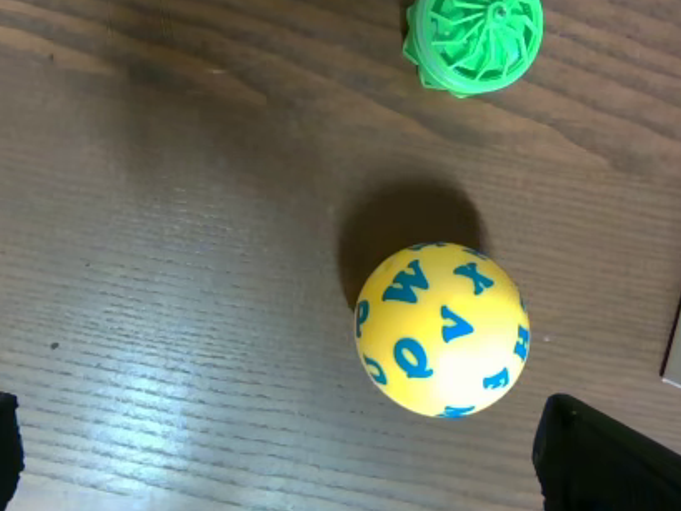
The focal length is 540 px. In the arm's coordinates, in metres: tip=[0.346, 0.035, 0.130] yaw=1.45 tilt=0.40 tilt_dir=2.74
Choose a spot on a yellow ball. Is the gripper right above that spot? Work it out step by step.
Yellow ball: at (442, 322)
Where the gripper would land: (230, 287)
Error right in the image ≈ 0.069 m
Error up in the image ≈ -0.002 m
Image right, in the arm's axes = (cos(yaw), sin(yaw)) = (cos(1.45), sin(1.45)) = (0.121, 0.993)
Image up, in the arm's axes = (-sin(yaw), cos(yaw)) = (-0.993, 0.121)
Move = error right × image right + error up × image up = 0.069 × (0.121, 0.993) + (-0.002) × (-0.993, 0.121) = (0.010, 0.068) m
Target = tip + move = (0.346, 0.035) + (0.010, 0.068) = (0.356, 0.103) m
Length of the move = √(0.010² + 0.068²) = 0.069 m
Lined up (within 0.02 m)? 0.069 ≥ 0.02, so no
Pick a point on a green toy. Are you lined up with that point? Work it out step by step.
Green toy: at (475, 15)
Where the gripper would land: (230, 287)
Error right in the image ≈ 0.091 m
Error up in the image ≈ 0.110 m
Image right, in the arm's axes = (cos(yaw), sin(yaw)) = (cos(1.45), sin(1.45)) = (0.121, 0.993)
Image up, in the arm's axes = (-sin(yaw), cos(yaw)) = (-0.993, 0.121)
Move = error right × image right + error up × image up = 0.091 × (0.121, 0.993) + 0.110 × (-0.993, 0.121) = (-0.098, 0.104) m
Target = tip + move = (0.346, 0.035) + (-0.098, 0.104) = (0.248, 0.139) m
Length of the move = √((-0.098)² + 0.104²) = 0.143 m
Lined up (within 0.02 m)? 0.143 ≥ 0.02, so no
